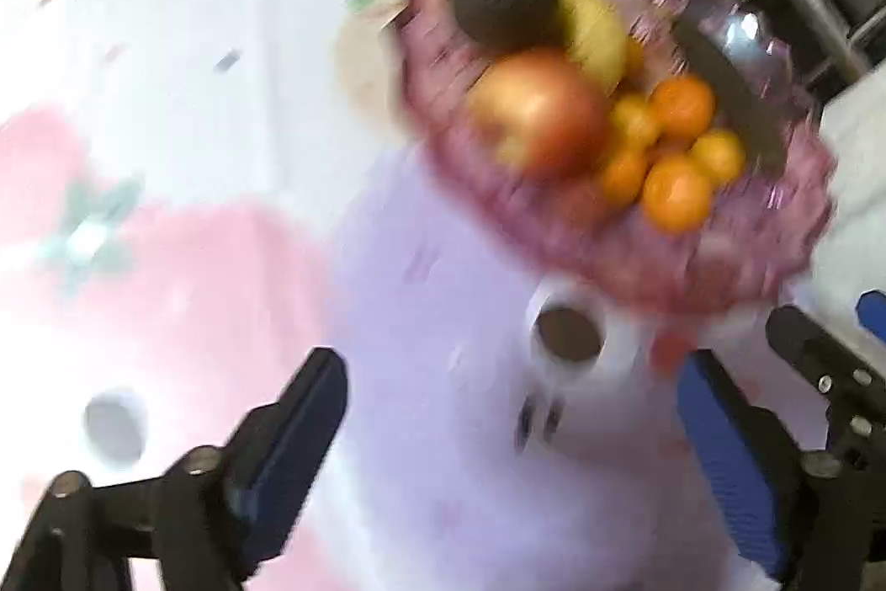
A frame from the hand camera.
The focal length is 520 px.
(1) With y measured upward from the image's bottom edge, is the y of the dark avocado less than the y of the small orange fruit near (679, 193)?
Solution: No.
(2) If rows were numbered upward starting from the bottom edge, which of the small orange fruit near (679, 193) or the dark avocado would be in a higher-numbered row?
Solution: The dark avocado.
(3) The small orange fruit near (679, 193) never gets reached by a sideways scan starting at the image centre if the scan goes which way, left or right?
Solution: Left.
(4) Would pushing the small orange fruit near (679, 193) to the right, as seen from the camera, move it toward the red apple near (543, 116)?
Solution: No.
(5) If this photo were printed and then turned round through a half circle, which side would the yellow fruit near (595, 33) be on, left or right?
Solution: Left.
